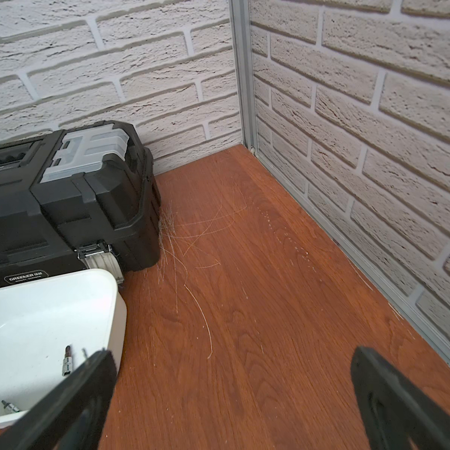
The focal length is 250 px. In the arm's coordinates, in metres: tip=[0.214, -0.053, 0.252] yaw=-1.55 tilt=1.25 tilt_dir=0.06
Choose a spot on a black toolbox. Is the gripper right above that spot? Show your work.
Black toolbox: at (41, 207)
Where the gripper would land: (264, 447)
Gap right in the picture ≈ -0.258 m
Gap up in the picture ≈ 0.203 m
Picture right, in the arm's axes = (cos(yaw), sin(yaw)) = (cos(-1.55), sin(-1.55)) = (0.021, -1.000)
Picture up, in the arm's axes = (-sin(yaw), cos(yaw)) = (1.000, 0.021)
Move = gap right × picture right + gap up × picture up = -0.258 × (0.021, -1.000) + 0.203 × (1.000, 0.021) = (0.198, 0.262) m
Target = tip + move = (0.214, -0.053) + (0.198, 0.262) = (0.412, 0.209) m
Length of the move = √(0.198² + 0.262²) = 0.328 m
Lined up (within 0.02 m)? 0.328 ≥ 0.02, so no
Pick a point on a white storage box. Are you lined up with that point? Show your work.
White storage box: at (23, 321)
Where the gripper would land: (264, 447)
Gap right in the picture ≈ -0.358 m
Gap up in the picture ≈ 0.140 m
Picture right, in the arm's axes = (cos(yaw), sin(yaw)) = (cos(-1.55), sin(-1.55)) = (0.021, -1.000)
Picture up, in the arm's axes = (-sin(yaw), cos(yaw)) = (1.000, 0.021)
Move = gap right × picture right + gap up × picture up = -0.358 × (0.021, -1.000) + 0.140 × (1.000, 0.021) = (0.132, 0.361) m
Target = tip + move = (0.214, -0.053) + (0.132, 0.361) = (0.346, 0.308) m
Length of the move = √(0.132² + 0.361²) = 0.384 m
Lined up (within 0.02 m)? 0.384 ≥ 0.02, so no
